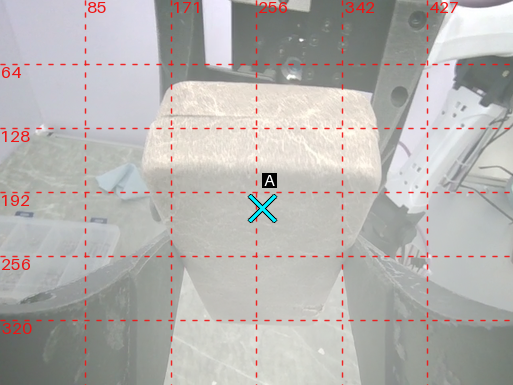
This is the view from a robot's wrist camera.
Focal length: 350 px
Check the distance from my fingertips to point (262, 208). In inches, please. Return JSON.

{"result_in": 2.0}

